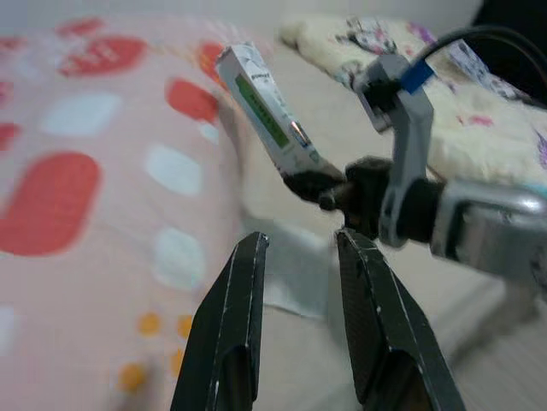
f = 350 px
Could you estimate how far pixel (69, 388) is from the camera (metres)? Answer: 0.150 m.
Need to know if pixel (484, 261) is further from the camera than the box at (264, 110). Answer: No.
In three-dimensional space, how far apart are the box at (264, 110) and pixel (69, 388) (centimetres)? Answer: 23.5 cm.
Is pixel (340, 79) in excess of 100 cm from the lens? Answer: No.
